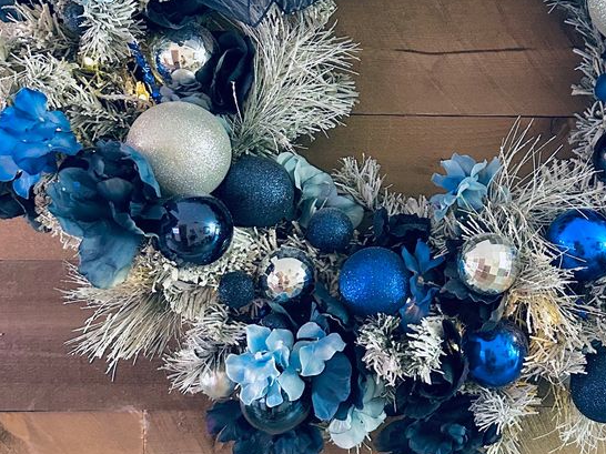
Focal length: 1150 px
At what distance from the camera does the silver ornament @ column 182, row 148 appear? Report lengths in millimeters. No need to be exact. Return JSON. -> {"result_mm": 865}
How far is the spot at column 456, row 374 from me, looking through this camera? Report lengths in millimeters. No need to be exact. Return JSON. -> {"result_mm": 894}
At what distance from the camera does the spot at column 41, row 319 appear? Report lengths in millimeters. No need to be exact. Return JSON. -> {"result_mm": 1004}
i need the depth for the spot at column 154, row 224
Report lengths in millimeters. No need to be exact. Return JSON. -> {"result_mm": 848}
